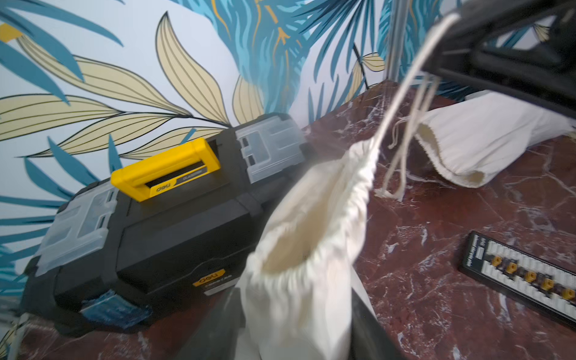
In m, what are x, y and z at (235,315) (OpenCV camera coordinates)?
(-0.021, 0.051, 0.082)

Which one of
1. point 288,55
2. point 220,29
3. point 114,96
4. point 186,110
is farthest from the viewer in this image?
point 288,55

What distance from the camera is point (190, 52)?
407 millimetres

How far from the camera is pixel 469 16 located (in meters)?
0.073

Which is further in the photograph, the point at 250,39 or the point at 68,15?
the point at 250,39

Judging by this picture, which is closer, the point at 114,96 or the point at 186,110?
the point at 114,96

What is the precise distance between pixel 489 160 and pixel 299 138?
0.323m

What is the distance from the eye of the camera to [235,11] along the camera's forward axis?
41.7cm

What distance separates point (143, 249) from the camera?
247 millimetres

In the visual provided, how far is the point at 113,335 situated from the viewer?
358 mm

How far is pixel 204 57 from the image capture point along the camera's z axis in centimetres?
42.5

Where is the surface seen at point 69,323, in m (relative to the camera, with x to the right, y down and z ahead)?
(-0.272, 0.167, 0.254)

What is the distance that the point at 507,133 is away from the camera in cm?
37.4

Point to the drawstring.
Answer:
(404, 82)

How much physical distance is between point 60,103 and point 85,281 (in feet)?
0.960

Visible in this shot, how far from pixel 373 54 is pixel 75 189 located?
2.850 feet

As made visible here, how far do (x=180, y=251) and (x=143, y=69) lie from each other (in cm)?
33.2

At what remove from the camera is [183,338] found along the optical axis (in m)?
0.333
